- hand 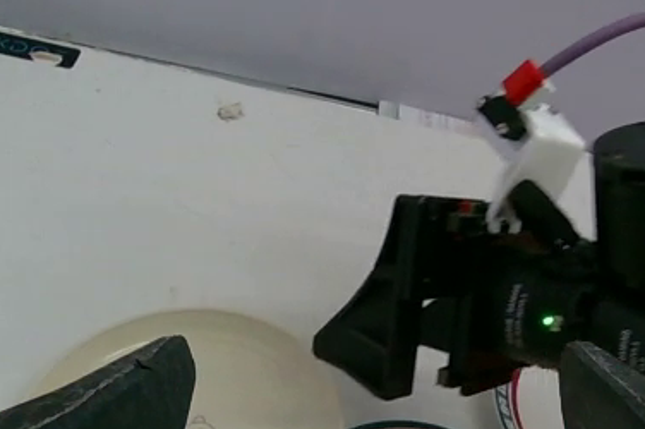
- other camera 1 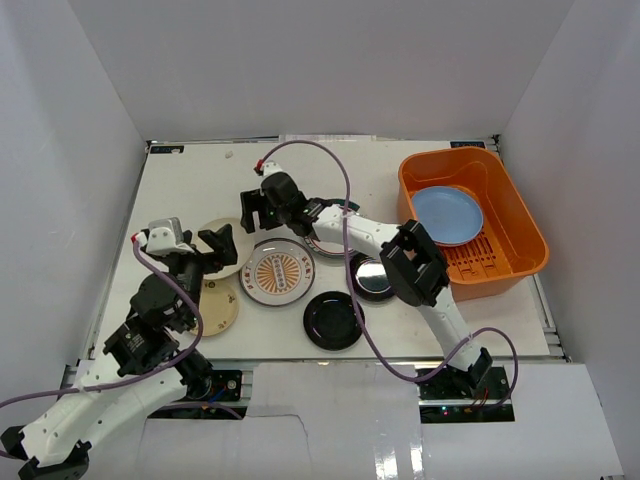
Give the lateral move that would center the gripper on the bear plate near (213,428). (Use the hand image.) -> Left: 116 millimetres
